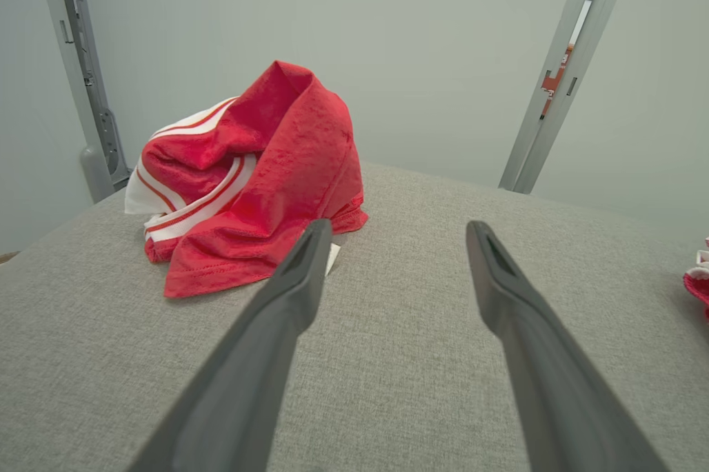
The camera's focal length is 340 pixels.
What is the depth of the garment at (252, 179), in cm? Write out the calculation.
Physical span: about 16.8 cm
Edge pixels: (145, 237), (351, 127)
Span in the image = sqrt((351 - 145)^2 + (237 - 127)^2) = 234 px
Distance = focal length * physical span / span in the image = 340 * 16.8 / 234 = 24.4 cm
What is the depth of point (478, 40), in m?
0.629
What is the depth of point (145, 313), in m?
0.215
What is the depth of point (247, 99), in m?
0.237
